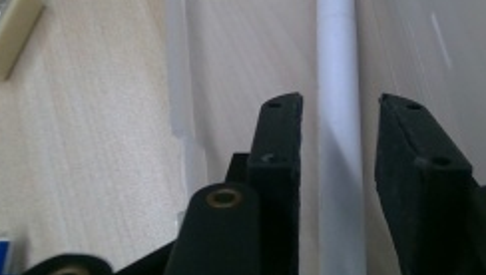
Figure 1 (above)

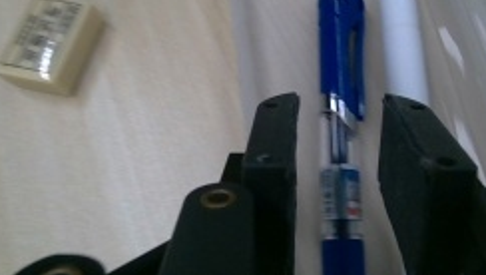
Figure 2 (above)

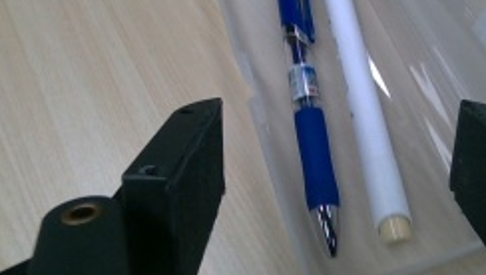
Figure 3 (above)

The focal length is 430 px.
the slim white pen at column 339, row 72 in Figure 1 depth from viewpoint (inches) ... 4.0
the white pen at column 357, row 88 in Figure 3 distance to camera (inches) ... 6.5
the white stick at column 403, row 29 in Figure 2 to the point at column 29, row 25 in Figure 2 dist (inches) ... 5.0
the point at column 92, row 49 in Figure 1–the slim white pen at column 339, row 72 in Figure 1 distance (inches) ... 3.7
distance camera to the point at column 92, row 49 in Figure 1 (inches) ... 6.2
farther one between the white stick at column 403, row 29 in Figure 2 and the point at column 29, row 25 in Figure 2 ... point at column 29, row 25 in Figure 2
